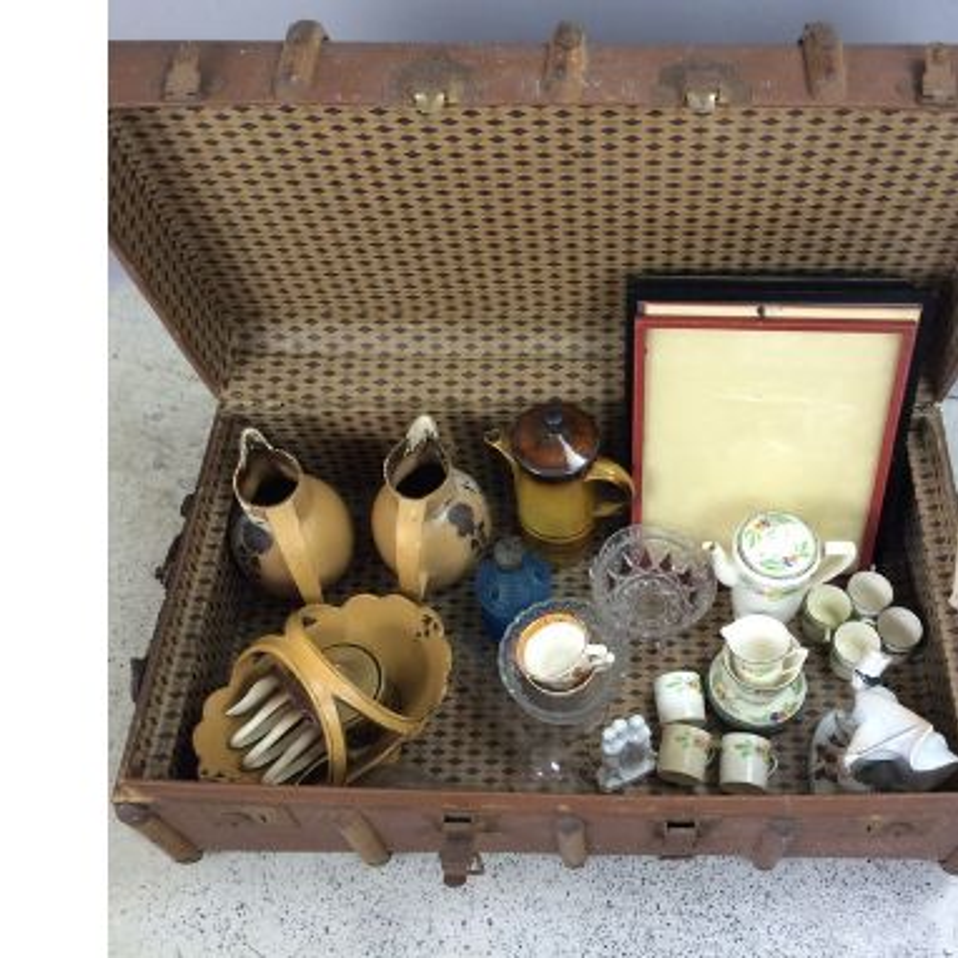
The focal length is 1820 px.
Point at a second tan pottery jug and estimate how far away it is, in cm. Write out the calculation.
Location: (427, 515)
Edge pixels: (420, 417), (435, 590)
Span in the image = √((435 - 420)² + (590 - 417)²) = 174 px
Actual span ≈ 20.3 cm
Depth = focal length × actual span / span in the image = 1820 × 20.3 / 174 = 212.3 cm
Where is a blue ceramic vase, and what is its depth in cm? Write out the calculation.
Location: (510, 585)
Edge pixels: (490, 635), (525, 550)
Span in the image = √((525 - 490)² + (635 - 550)²) = 92 px
Actual span ≈ 10.9 cm
Depth = focal length × actual span / span in the image = 1820 × 10.9 / 92 = 215.6 cm
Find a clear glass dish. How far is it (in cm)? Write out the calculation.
Location: (653, 583)
Edge pixels: (593, 573), (715, 593)
Span in the image = √((715 - 593)² + (593 - 573)²) = 124 px
Actual span ≈ 15.3 cm
Depth = focal length × actual span / span in the image = 1820 × 15.3 / 124 = 224.6 cm
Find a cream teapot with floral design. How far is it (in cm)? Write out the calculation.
Location: (776, 563)
Edge pixels: (715, 573), (853, 552)
Span in the image = √((853 - 715)² + (573 - 552)²) = 140 px
Actual span ≈ 16.1 cm
Depth = focal length × actual span / span in the image = 1820 × 16.1 / 140 = 209.3 cm
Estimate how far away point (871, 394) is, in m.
2.090
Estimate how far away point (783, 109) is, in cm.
181.9
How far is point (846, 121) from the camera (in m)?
1.857
